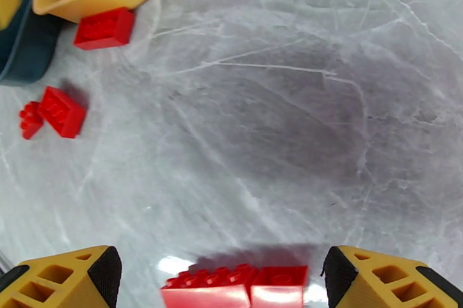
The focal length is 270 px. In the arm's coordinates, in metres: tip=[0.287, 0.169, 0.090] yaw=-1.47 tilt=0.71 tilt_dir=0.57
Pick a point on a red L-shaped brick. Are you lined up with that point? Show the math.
Red L-shaped brick: at (238, 289)
Going straight down, the gripper lands at: (270, 221)
Gap right in the image ≈ -0.012 m
Gap up in the image ≈ -0.039 m
Image right, in the arm's axes = (cos(yaw), sin(yaw)) = (cos(-1.47), sin(-1.47)) = (0.101, -0.995)
Image up, in the arm's axes = (-sin(yaw), cos(yaw)) = (0.995, 0.101)
Move = gap right * image right + gap up * image up = -0.012 * (0.101, -0.995) + (-0.039) * (0.995, 0.101) = (-0.040, 0.008) m
New position = tip + move = (0.287, 0.169) + (-0.040, 0.008) = (0.247, 0.177) m
Distance to move = sqrt((-0.040)^2 + 0.008^2) = 0.041 m
Lined up (within 0.02 m)? 0.041 >= 0.02, so no
